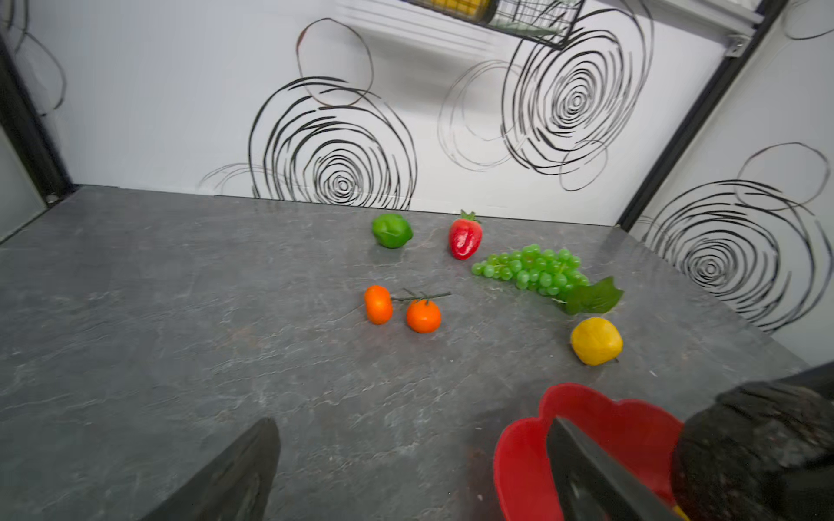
### how much do we shift the wrist sideways to center the fingers on the fruit bowl at (x=630, y=427)
[centimetres] Roughly is fine.
Right 21 centimetres

### Estimate how much forward motion is left before the fingertips draw even with the fruit bowl at (x=630, y=427). [centimetres] Roughly is fine.
~12 centimetres

